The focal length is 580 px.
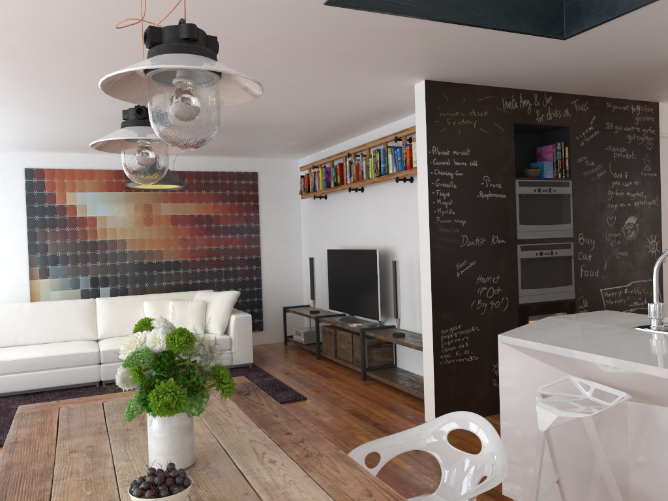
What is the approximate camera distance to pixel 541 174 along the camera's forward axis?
4664 millimetres

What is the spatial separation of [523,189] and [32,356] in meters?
4.64

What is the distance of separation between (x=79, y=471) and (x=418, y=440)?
1.22 metres

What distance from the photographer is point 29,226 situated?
6657mm

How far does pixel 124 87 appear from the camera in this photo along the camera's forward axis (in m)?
1.39

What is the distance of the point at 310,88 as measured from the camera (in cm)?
428

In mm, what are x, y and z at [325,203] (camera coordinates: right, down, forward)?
(-102, -591, 7229)

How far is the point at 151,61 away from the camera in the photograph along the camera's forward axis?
3.99ft

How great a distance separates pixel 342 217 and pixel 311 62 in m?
3.24

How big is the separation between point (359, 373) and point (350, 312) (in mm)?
677

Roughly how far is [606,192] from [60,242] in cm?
585

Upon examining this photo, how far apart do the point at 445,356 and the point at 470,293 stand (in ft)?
1.66

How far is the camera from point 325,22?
9.82ft

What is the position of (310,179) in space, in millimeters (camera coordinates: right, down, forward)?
(-298, -893, 7232)

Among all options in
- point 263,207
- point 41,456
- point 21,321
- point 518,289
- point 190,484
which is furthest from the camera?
point 263,207

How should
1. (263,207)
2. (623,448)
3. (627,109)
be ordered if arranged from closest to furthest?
(623,448) < (627,109) < (263,207)

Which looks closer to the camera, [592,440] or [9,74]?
[592,440]

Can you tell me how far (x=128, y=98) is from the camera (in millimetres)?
1432

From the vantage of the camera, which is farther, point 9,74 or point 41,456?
point 9,74

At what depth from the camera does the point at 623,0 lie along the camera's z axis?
2987mm

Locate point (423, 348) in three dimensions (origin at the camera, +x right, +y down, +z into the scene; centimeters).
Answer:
(67, 73, 432)

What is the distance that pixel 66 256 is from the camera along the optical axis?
6.82 metres

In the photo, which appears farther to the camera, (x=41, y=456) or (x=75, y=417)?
(x=75, y=417)
